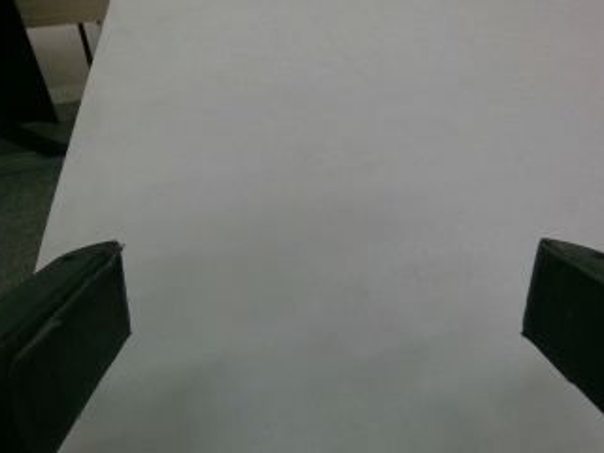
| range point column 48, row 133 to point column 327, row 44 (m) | 1.303 |
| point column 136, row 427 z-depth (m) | 0.109 |
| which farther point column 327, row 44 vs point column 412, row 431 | point column 327, row 44 |
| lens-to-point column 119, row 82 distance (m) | 0.220 |
